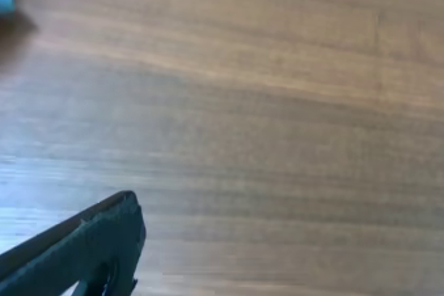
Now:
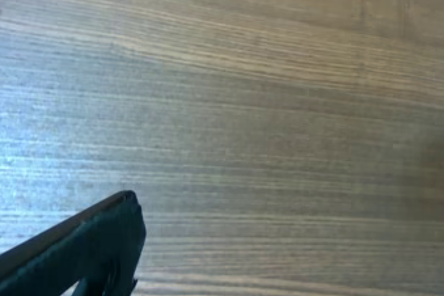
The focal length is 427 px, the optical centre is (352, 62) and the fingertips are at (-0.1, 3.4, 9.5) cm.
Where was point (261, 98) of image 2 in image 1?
[284, 111]
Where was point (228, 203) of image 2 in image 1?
[253, 209]
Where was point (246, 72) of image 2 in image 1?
[269, 88]
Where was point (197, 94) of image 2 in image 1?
[221, 107]
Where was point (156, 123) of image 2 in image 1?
[181, 132]
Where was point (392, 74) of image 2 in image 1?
[410, 92]
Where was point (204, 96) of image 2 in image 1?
[229, 108]
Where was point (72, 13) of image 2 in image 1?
[107, 35]
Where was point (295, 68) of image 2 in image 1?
[316, 85]
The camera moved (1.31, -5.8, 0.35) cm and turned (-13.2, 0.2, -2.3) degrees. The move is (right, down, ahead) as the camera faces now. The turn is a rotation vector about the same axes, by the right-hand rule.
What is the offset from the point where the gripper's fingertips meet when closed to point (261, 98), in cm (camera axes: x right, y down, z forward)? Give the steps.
In image 1: (284, 111)
Lens distortion: small
Without the rotation = (284, 111) rotated by (13.2, -0.2, 2.3) degrees = (282, 9)
Disparity in y = 9 - 98 = -89 px
Pixels from centre = 9 - 62 = -53 px
Depth = (focal length × move down - pixels from centre × move ahead) / disparity = (427 × (-5.8) - (-53) × 0.35) / (-89) = (-2476.6 - (-18.55)) / (-89) = -2458.05 / (-89) = 27.6 cm
Right of the camera = (x - centre x) × depth / focal length = (261 - 352) × 27.6 / 427 = -5.9 cm
Down from the camera = (y - centre y) × depth / focal length = (98 - 62) × 27.6 / 427 = 2.3 cm
Offset = (right, down, depth) - fingertips = (-5.9, 2.3, 27.6) - (-0.1, 3.4, 9.5) = (-5.8, -1.1, 18.1) cm
If I closed now, would that point be between the fingertips? no
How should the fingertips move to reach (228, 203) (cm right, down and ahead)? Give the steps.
In image 1: (253, 209)
Lens distortion: small
Without the rotation = (253, 209) rotated by (13.2, -0.2, 2.3) degrees = (253, 102)
Disparity in y = 102 - 203 = -101 px
Pixels from centre = 102 - 62 = 40 px
Depth = (focal length × move down - pixels from centre × move ahead) / disparity = (427 × (-5.8) - 40 × 0.35) / (-101) = (-2476.6 - 14) / (-101) = -2490.6 / (-101) = 24.7 cm
Right of the camera = (x - centre x) × depth / focal length = (228 - 352) × 24.7 / 427 = -7.2 cm
Down from the camera = (y - centre y) × depth / focal length = (203 - 62) × 24.7 / 427 = 8.2 cm
Offset = (right, down, depth) - fingertips = (-7.2, 8.2, 24.7) - (-0.1, 3.4, 9.5) = (-7.1, 4.8, 15.2) cm
If I closed now, would that point be between the fingertips? no
